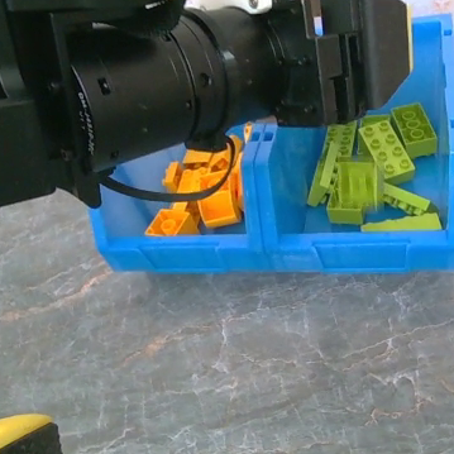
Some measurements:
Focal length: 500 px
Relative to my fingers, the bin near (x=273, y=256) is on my left.
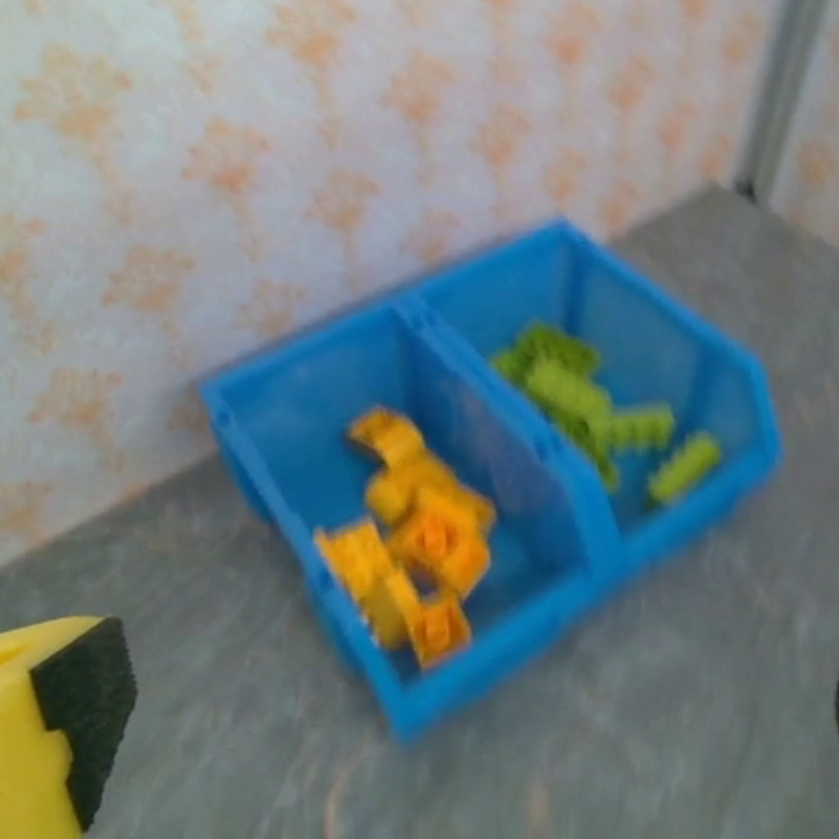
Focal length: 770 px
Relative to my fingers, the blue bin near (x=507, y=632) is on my right.
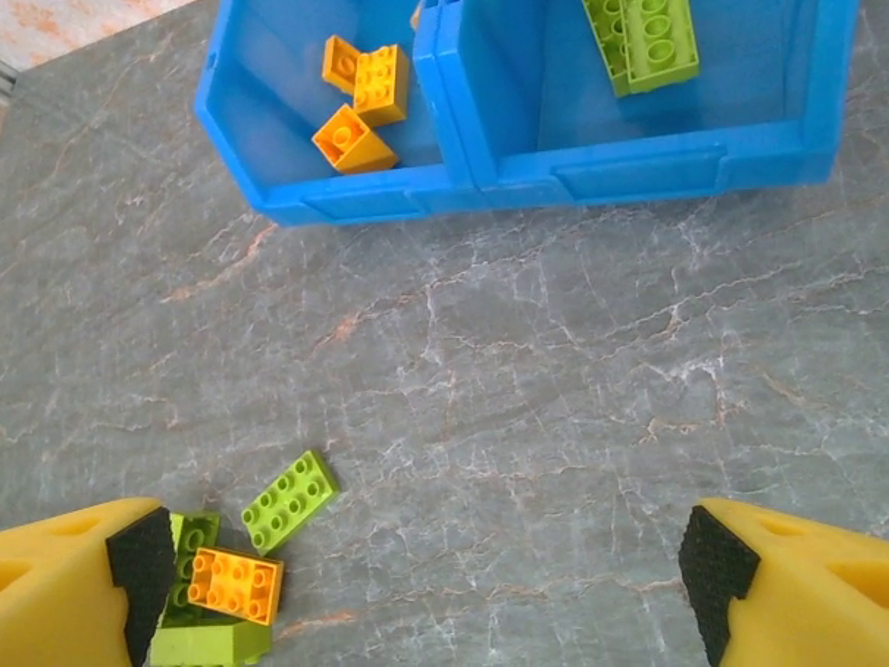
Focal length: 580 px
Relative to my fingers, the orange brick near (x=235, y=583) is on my left.
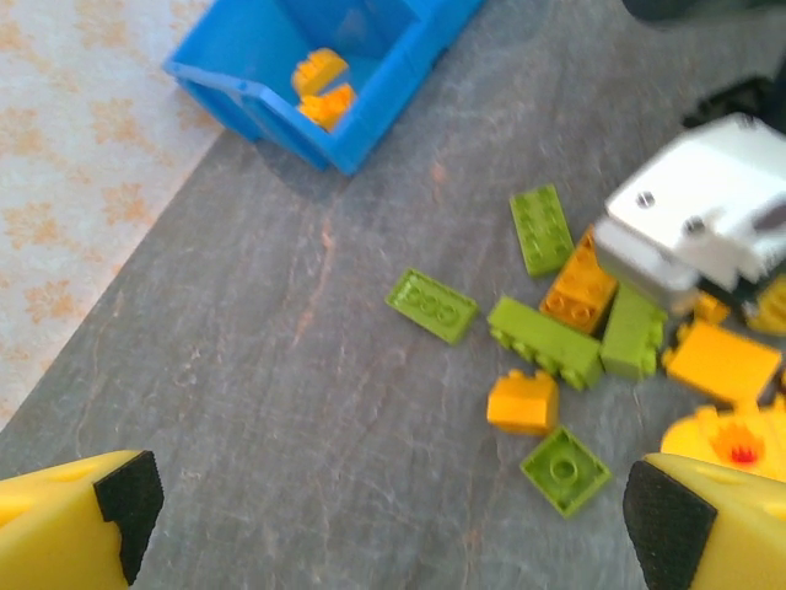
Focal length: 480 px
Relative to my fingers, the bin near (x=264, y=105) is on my left.
